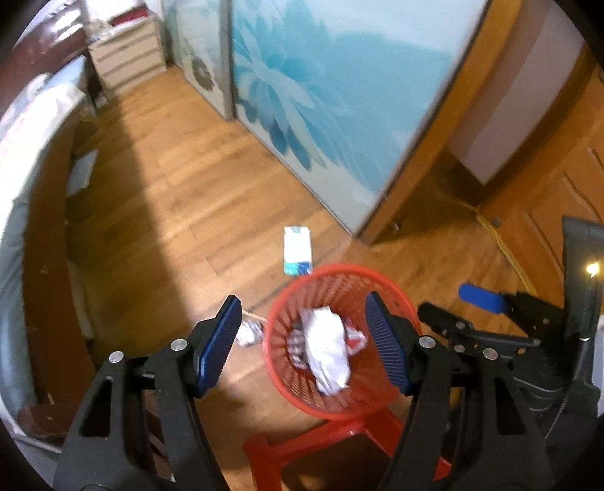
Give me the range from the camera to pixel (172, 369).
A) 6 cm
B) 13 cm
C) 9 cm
A) 6 cm
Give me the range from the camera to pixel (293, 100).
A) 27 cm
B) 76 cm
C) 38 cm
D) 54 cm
D) 54 cm
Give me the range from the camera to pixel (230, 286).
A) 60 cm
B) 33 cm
A) 60 cm
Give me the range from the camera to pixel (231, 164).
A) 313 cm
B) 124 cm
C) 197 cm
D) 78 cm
D) 78 cm
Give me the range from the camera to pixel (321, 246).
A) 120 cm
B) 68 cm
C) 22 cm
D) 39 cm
B) 68 cm
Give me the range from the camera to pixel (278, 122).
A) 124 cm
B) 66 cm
B) 66 cm
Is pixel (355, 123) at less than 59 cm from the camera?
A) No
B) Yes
B) Yes
